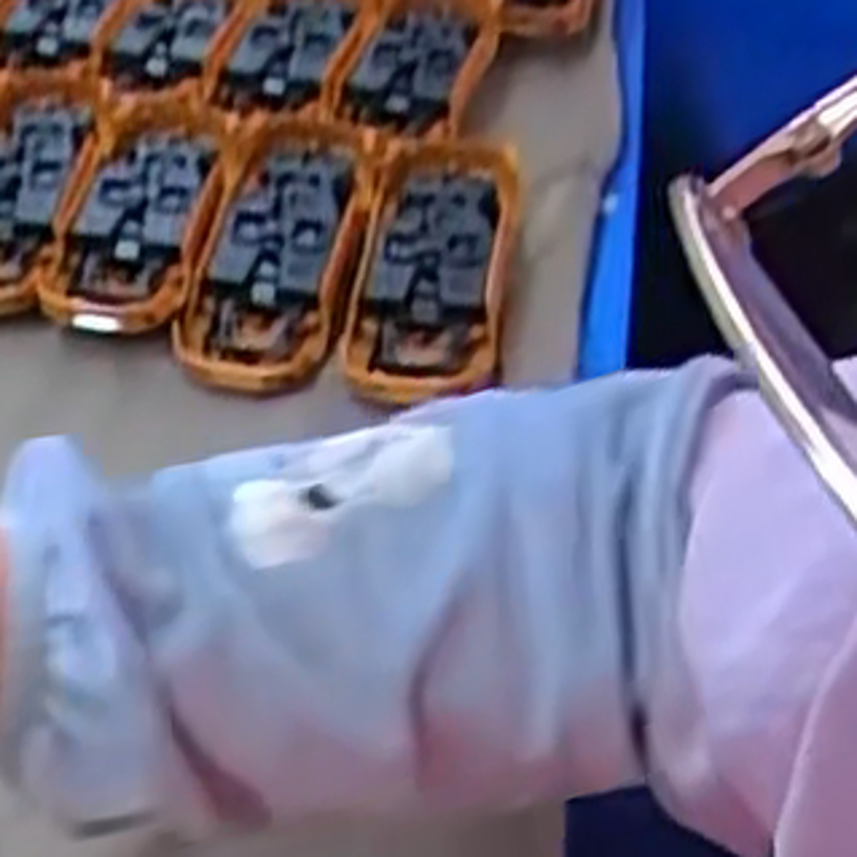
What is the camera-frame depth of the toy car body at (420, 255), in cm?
67.6
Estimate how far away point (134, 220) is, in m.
0.701
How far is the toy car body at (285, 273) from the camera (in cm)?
69.2
